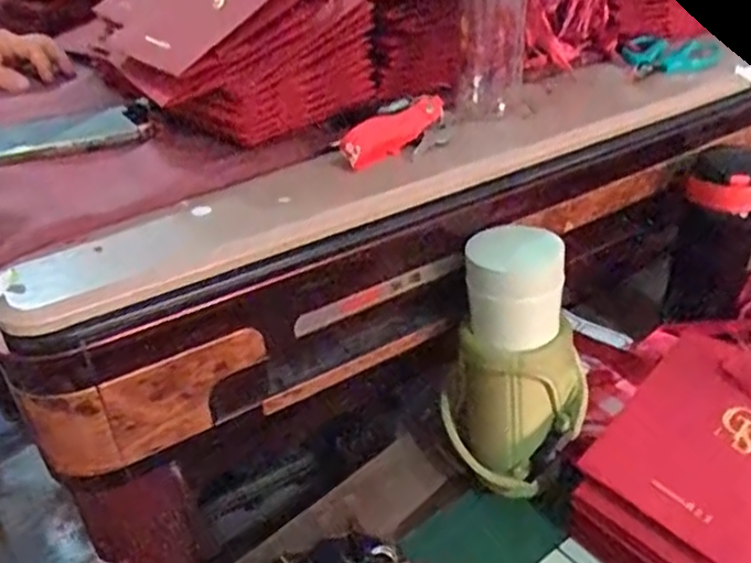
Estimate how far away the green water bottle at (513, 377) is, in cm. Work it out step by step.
Opposite edges: (542, 228), (498, 494)
Physical span ≈ 20.6 cm
Apparent span = √((542 − 498)² + (494 − 228)²) = 270 px
Focal length ≈ 670 px
Depth = focal length × physical span ÷ apparent span = 670 × 20.6 ÷ 270 = 51.1 cm
